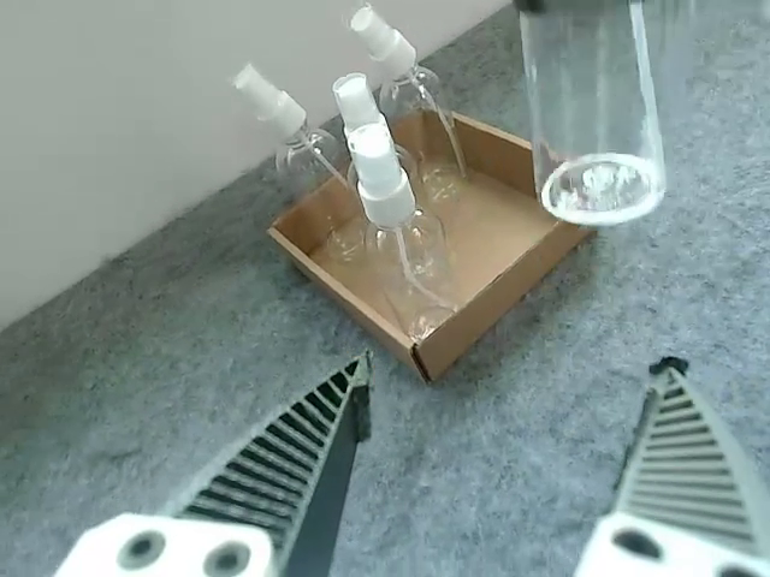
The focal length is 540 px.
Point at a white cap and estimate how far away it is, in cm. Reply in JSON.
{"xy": [277, 108], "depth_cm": 29.9}
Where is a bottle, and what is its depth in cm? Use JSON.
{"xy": [407, 253], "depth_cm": 25.9}
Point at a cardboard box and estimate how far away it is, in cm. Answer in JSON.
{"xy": [507, 243], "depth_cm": 35.5}
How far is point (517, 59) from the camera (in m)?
0.474
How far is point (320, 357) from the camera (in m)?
0.344
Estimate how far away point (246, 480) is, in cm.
9.1
